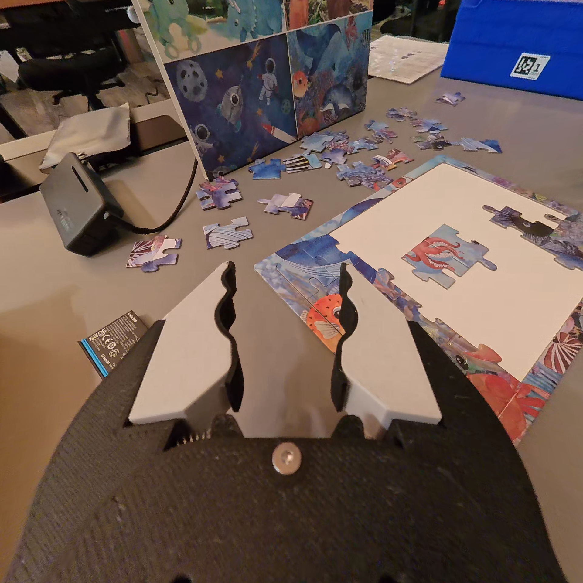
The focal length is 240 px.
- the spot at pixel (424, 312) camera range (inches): 7.7
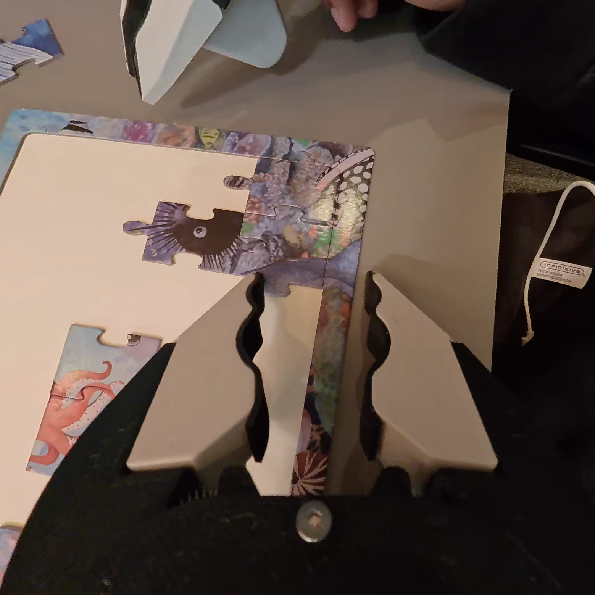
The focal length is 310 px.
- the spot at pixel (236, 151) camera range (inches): 7.0
